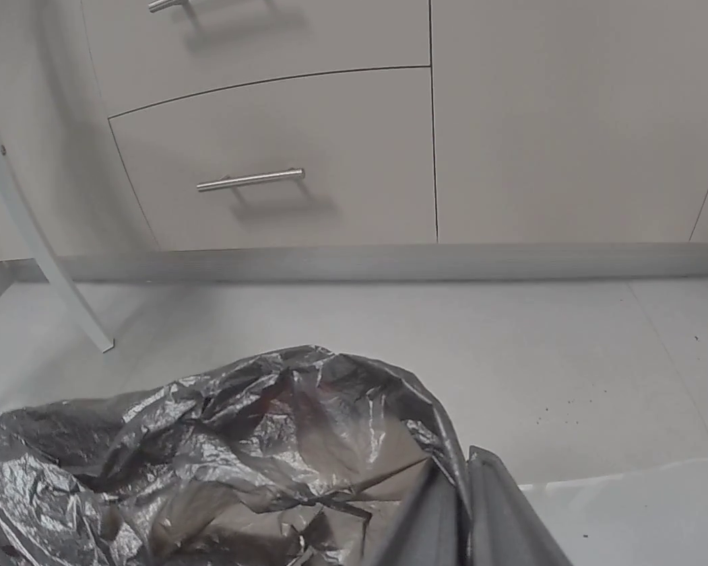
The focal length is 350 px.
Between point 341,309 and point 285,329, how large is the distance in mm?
91

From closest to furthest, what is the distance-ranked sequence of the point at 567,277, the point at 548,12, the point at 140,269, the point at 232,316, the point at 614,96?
the point at 548,12, the point at 614,96, the point at 567,277, the point at 232,316, the point at 140,269

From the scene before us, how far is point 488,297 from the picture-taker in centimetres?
51.5

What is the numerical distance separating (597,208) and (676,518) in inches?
14.77

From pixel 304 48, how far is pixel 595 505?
55.8 centimetres

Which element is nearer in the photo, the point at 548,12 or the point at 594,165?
the point at 548,12

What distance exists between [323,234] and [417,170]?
6.33 inches

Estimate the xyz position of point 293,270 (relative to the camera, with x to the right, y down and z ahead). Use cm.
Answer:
(-10.6, -2.1, 62.2)

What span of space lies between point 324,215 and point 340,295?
16.4cm

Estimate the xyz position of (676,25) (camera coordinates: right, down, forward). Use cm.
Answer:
(31.3, -27.6, 20.1)

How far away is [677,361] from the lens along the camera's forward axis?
33.1 cm

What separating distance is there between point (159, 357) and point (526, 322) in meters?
0.572

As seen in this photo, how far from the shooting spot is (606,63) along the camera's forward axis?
0.256 m

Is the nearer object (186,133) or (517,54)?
(517,54)

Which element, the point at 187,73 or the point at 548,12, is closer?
the point at 548,12

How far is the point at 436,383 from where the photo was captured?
417 mm

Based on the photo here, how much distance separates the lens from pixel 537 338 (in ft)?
1.411

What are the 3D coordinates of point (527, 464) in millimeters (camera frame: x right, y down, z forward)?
(169, 193, 308)

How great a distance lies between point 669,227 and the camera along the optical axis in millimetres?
343

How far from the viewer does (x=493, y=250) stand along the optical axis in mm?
506

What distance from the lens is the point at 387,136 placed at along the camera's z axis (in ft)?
1.238

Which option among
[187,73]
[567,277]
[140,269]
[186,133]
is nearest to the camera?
[187,73]

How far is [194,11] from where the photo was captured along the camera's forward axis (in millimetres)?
331
